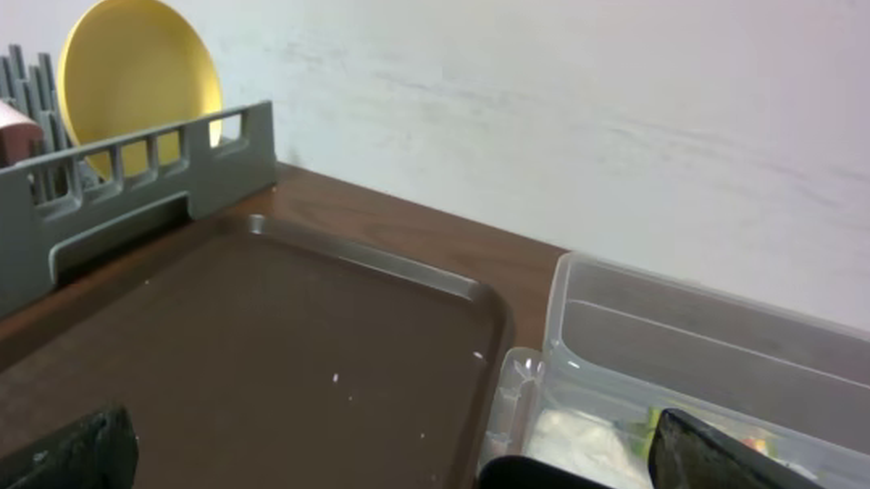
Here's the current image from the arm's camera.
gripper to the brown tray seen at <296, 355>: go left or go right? left
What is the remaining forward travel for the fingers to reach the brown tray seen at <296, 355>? 0.241 m ahead.
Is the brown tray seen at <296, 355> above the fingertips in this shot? Yes.
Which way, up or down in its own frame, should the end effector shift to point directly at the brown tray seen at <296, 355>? Go down.
